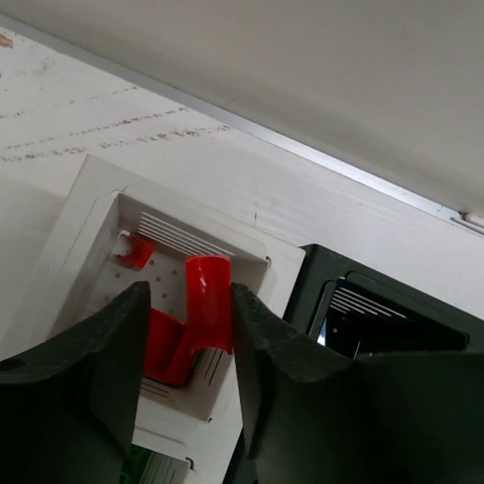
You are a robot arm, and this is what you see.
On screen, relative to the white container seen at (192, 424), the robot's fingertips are higher.
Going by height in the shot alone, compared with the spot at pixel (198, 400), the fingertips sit higher.
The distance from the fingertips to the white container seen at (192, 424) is 0.059 metres.
